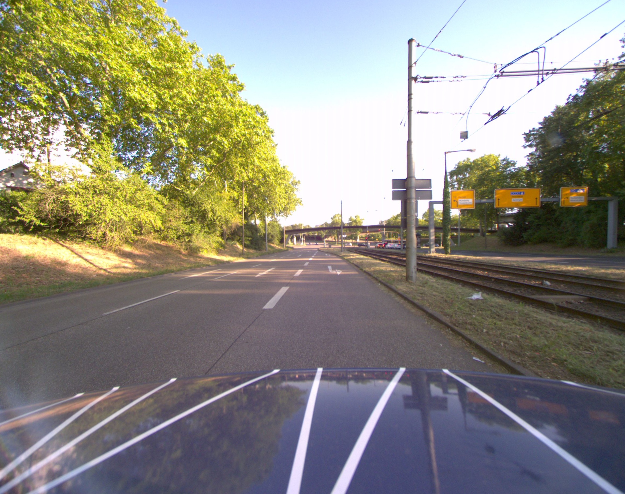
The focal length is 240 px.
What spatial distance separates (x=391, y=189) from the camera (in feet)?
26.8

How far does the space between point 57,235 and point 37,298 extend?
1389 centimetres

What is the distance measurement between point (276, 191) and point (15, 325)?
37.5 metres

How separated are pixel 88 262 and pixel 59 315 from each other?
9270 mm

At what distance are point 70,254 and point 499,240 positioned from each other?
53.1 meters

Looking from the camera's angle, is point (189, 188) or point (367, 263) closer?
point (367, 263)

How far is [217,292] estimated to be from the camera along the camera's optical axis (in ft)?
30.3

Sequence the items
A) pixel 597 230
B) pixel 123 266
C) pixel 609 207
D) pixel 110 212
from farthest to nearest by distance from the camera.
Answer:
pixel 597 230 > pixel 609 207 > pixel 123 266 > pixel 110 212

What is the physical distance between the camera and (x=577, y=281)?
9114 mm

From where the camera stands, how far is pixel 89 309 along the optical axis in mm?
7300

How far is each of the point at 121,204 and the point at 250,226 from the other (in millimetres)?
30211

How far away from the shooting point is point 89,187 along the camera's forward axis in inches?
559

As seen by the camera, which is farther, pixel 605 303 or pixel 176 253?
pixel 176 253

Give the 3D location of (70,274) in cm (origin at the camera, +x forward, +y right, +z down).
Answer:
(1198, -1148, 133)

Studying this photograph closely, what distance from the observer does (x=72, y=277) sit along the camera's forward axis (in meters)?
11.6

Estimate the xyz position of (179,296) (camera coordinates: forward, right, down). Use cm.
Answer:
(863, -462, 171)

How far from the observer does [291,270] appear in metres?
15.6

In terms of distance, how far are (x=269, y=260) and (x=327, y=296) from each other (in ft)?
62.9

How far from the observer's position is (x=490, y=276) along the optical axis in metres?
11.0

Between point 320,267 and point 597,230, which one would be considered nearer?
point 320,267

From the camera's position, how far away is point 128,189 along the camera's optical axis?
15.1m

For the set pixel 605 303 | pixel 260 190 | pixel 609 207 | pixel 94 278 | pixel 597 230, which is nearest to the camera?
pixel 605 303

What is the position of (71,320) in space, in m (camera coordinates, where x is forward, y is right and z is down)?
(6.19, -5.90, 1.80)
